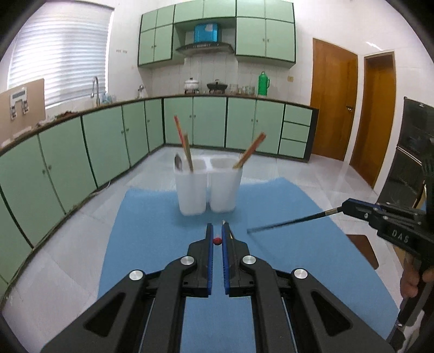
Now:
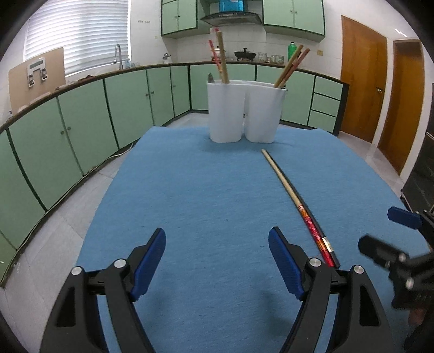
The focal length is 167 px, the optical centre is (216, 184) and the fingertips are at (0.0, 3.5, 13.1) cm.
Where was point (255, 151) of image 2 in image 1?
[218, 223]
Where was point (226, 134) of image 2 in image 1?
[193, 209]
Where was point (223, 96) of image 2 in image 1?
[189, 182]
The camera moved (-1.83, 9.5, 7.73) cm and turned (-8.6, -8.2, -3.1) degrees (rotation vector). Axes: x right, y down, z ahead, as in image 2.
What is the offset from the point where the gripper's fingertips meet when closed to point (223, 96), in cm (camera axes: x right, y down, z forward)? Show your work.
Match in image 1: (189, 182)
Lens distortion: too large to triangulate
Estimated depth ≈ 26.0 cm
Right of the camera ≈ 1.1 cm
Down from the camera ≈ -15.2 cm
From the fingertips = (right, down, depth) − fingertips = (1.1, -15.2, 26.0) − (0.0, 3.5, 13.1) = (1.1, -18.7, 12.9) cm
If I closed now, would that point be between the fingertips? no
